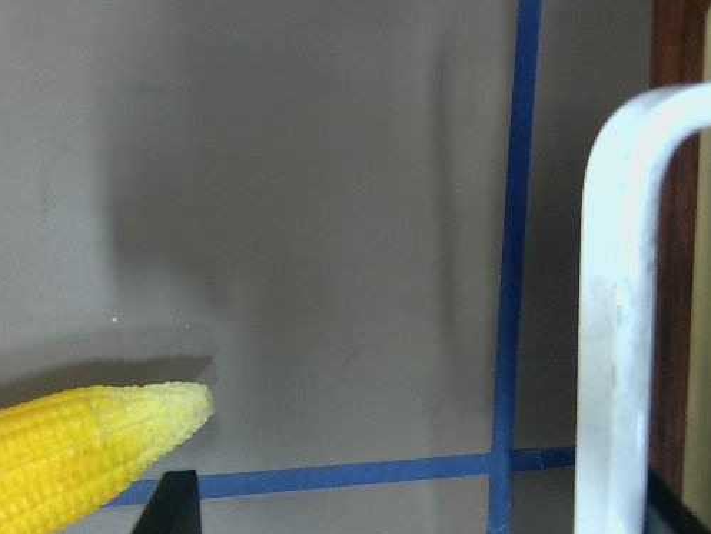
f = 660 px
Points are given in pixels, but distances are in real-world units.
Determine the distance from point x=375, y=375 to point x=394, y=118. Round it. Tell me briefly.
The distance separating point x=375, y=375 and point x=394, y=118 is roughly 11 centimeters.
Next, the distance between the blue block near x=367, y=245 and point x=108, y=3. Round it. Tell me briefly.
I can't see the blue block here.
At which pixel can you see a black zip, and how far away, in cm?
I don't see any black zip in this image.
Please compute the straight-line distance between point x=507, y=143 and the metal handle near x=614, y=325. Round it. Answer in a sentence.
The segment joining point x=507, y=143 and the metal handle near x=614, y=325 has a length of 15 centimeters.
Estimate the camera's range to point x=590, y=118. Round it. Tell me briefly.
Along the camera's viewing axis, point x=590, y=118 is 28 centimeters out.
